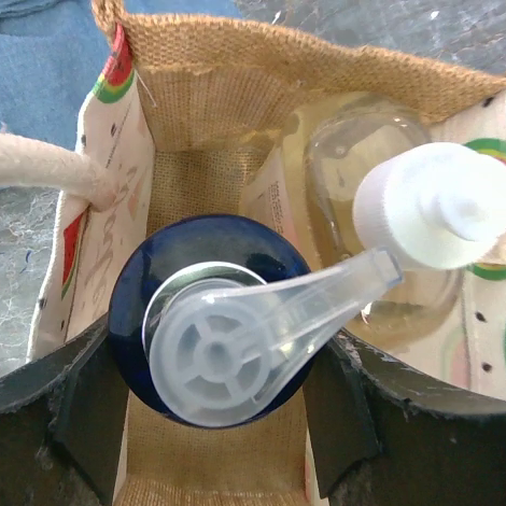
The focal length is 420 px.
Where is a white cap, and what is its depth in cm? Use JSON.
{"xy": [437, 205], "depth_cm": 9.0}
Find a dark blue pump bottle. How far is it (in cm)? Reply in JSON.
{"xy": [232, 239], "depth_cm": 10.3}
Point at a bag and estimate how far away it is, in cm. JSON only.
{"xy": [191, 99], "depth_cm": 16.1}
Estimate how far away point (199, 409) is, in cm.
8.9
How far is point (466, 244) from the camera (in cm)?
9.6
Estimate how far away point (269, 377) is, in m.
0.09
